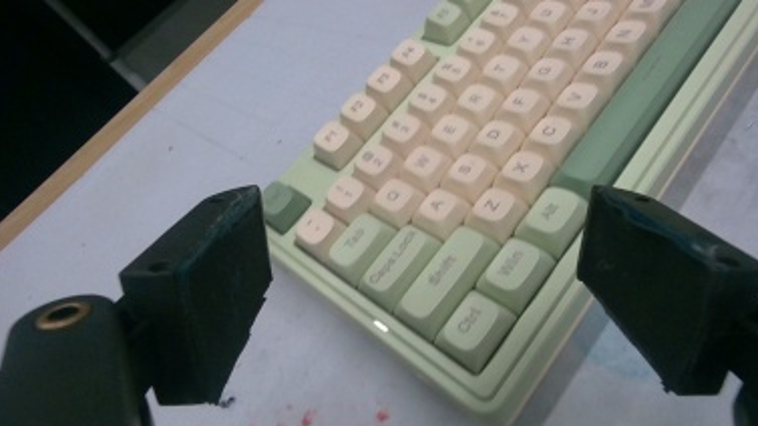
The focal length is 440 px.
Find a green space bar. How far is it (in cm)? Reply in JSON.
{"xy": [604, 149], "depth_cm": 15.3}
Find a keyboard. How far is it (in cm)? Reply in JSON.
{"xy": [547, 97], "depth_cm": 17.8}
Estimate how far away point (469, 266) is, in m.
0.147
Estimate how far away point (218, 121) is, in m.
0.318
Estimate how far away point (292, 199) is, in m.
0.187
